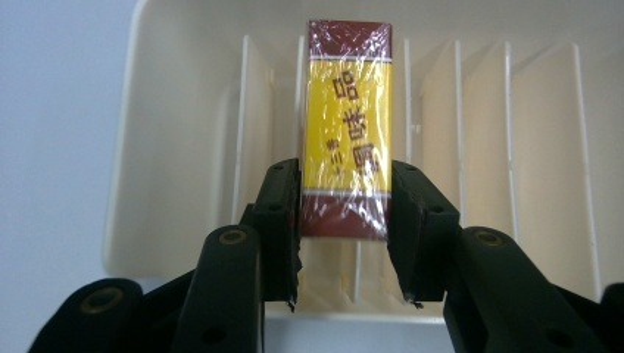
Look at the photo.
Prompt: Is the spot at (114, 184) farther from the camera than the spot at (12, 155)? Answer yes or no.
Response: No

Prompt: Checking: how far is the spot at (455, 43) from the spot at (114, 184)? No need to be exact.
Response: About 0.16 meters

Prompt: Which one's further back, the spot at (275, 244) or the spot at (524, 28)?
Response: The spot at (524, 28)

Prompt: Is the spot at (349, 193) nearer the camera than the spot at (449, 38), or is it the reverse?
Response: The spot at (349, 193)

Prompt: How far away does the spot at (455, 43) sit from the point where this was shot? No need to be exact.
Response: About 0.15 meters

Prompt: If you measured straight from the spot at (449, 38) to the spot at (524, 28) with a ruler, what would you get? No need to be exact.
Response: About 0.03 meters

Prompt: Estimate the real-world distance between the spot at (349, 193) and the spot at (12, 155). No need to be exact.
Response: About 0.25 meters

